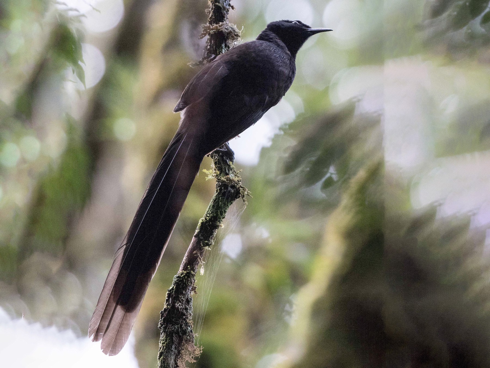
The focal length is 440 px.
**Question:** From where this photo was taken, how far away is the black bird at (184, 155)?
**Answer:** Looks like 0.498 m.

